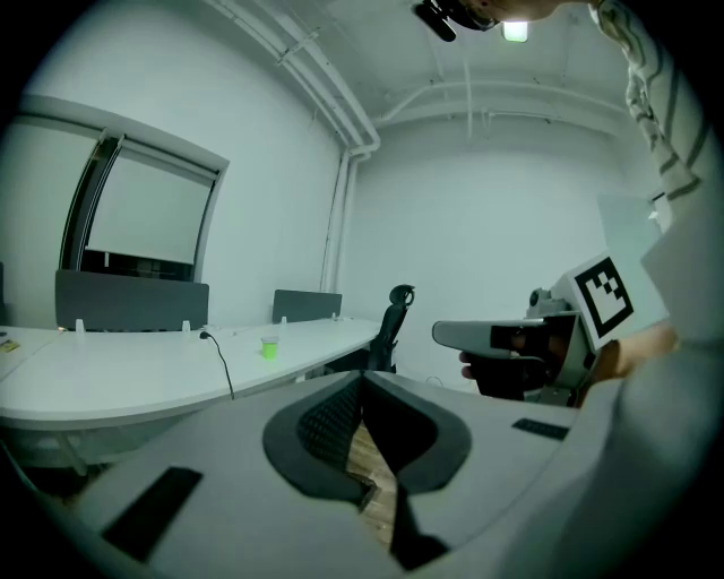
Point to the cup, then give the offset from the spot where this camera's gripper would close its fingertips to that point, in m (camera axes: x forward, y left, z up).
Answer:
[268, 350], offset (0.491, 0.376, -0.190)

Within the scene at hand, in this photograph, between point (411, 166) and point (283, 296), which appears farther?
point (411, 166)

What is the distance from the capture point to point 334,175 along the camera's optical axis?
5.569 ft

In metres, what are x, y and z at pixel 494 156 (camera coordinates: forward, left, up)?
(1.364, -1.493, 1.491)

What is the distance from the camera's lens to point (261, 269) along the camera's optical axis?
1.11 metres

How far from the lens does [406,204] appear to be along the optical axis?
177.0 centimetres

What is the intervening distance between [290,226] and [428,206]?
4.584ft

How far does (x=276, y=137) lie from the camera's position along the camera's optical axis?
1008mm

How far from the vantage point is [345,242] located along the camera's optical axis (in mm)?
1908

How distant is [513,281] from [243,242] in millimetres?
2223

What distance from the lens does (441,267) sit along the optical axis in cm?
159.8

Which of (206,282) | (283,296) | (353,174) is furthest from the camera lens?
(353,174)

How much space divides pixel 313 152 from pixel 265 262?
3.919 feet

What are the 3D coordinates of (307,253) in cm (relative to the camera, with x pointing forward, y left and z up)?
(148.8, 50.2, 30.9)

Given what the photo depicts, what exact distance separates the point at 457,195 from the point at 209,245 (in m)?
2.16

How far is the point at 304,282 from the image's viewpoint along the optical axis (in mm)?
1496

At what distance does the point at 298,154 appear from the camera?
48.41 inches

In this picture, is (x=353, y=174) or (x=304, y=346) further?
(x=353, y=174)
